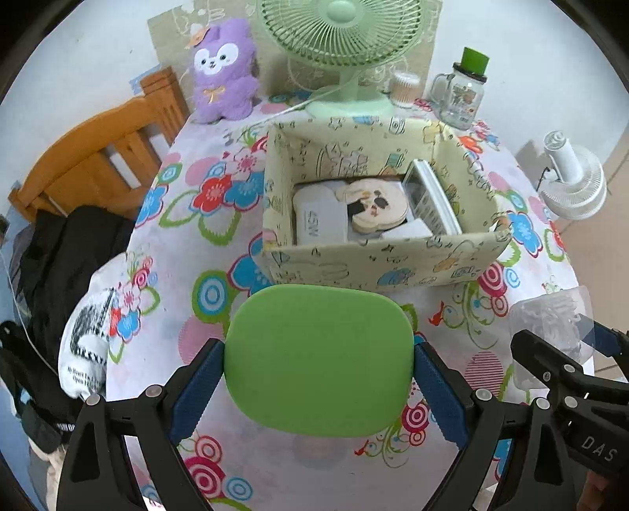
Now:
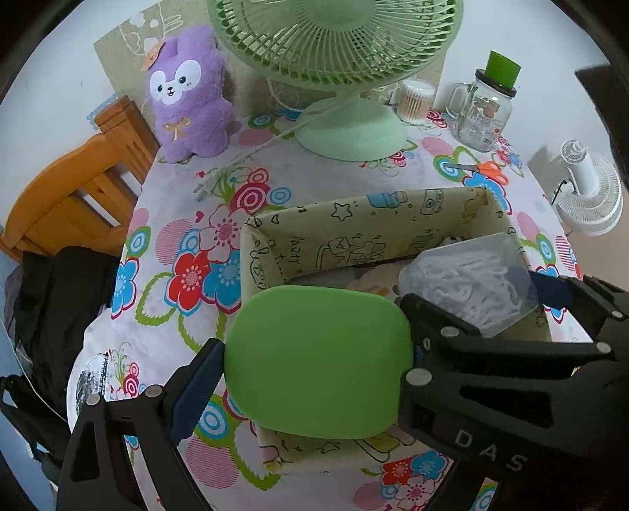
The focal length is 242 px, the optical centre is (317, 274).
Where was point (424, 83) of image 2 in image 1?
[412, 74]
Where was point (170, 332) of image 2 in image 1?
[189, 229]
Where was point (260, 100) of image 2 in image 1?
[279, 83]
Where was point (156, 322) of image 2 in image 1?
[177, 224]
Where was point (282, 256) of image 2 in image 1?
[293, 158]
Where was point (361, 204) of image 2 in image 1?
[347, 120]
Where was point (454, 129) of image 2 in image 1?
[437, 112]
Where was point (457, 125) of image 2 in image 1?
[439, 109]
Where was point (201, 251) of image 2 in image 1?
[225, 175]
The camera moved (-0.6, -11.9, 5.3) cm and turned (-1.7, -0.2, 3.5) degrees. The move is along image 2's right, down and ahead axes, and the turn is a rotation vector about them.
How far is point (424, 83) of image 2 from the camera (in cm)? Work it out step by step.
Same point in image 1: (412, 74)
Lens distortion: too large to triangulate
Depth by eye: about 28.7 cm
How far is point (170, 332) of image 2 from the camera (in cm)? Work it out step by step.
Same point in image 1: (189, 229)
Lens distortion: too large to triangulate
Depth by eye: about 22.2 cm
